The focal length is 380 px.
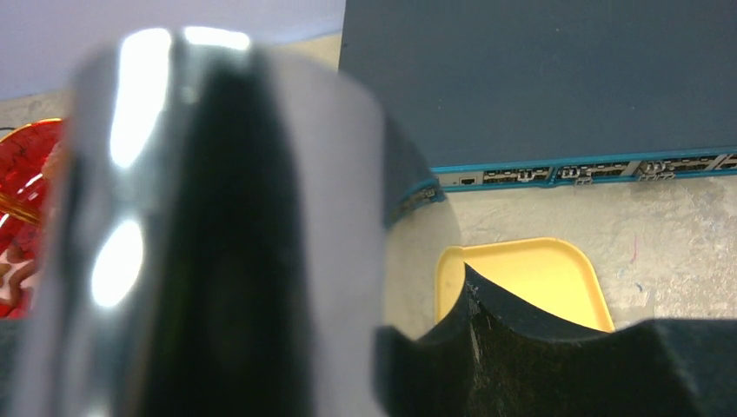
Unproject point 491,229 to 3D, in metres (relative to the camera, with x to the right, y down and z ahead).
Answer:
(0.108, 0.014, 0.352)

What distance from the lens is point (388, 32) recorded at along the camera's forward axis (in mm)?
443

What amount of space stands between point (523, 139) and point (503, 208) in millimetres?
67

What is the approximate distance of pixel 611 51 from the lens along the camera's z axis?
0.371 metres

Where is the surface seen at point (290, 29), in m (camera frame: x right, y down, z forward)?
(-0.124, -0.270, 0.548)

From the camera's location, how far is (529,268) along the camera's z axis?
32.6 cm

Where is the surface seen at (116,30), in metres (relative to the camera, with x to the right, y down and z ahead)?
(-0.375, -0.267, 0.540)

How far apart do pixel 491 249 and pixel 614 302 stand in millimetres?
105

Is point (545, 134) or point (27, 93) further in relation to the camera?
point (27, 93)

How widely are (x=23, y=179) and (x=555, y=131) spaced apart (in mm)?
481

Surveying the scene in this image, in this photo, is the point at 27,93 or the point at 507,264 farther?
the point at 27,93

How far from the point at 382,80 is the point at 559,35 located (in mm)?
191

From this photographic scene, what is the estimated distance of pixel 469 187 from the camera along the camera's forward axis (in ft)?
1.208

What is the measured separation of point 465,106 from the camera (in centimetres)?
37.2

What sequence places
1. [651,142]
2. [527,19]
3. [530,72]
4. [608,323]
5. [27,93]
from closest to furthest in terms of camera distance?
[608,323] < [651,142] < [530,72] < [527,19] < [27,93]

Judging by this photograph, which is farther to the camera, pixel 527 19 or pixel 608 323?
pixel 527 19

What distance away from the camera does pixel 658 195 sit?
340mm

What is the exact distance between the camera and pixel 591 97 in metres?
0.351

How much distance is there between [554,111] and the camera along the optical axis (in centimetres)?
35.0

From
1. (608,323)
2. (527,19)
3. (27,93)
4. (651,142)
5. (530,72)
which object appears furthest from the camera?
(27,93)

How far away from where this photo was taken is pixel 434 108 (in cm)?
37.7

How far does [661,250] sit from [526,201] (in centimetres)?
11.7

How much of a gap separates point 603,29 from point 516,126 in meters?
0.157
